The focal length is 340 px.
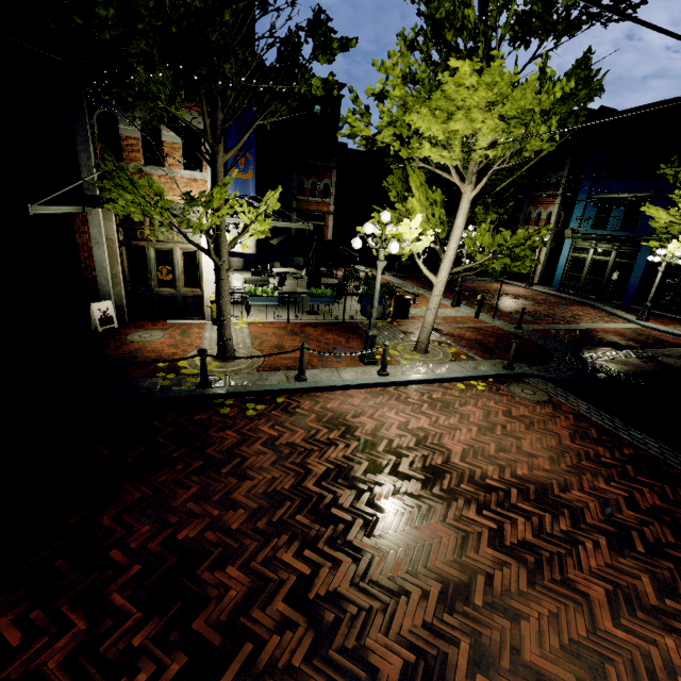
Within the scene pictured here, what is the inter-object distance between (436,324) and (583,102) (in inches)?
294

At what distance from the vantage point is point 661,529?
4625 millimetres

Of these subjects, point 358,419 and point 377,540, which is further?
point 358,419

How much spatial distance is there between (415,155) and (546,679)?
8.37 m

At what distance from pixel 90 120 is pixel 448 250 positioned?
31.0ft

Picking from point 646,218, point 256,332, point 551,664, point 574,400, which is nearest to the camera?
point 551,664

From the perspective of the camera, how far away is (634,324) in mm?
16594

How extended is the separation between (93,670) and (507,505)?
15.8ft

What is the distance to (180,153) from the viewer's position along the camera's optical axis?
9.23 m

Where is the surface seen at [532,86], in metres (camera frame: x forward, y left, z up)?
(5.51, -3.11, 4.11)

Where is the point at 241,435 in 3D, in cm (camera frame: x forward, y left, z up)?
(577, 168, -161)

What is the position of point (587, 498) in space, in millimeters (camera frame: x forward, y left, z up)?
(5059, -3675, -2348)

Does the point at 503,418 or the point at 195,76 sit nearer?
the point at 195,76

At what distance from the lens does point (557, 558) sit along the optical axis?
160 inches

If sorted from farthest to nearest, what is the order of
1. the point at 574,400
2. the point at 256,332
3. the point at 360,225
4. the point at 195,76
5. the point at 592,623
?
the point at 360,225
the point at 256,332
the point at 574,400
the point at 195,76
the point at 592,623

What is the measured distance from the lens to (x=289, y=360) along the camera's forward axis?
28.3ft

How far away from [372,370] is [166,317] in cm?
684

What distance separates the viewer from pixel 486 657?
3.06 m

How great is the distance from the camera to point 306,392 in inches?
289

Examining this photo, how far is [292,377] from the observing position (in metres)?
7.69

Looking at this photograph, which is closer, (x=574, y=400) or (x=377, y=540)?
(x=377, y=540)

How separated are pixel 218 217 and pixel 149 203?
5.16ft

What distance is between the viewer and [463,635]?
321cm
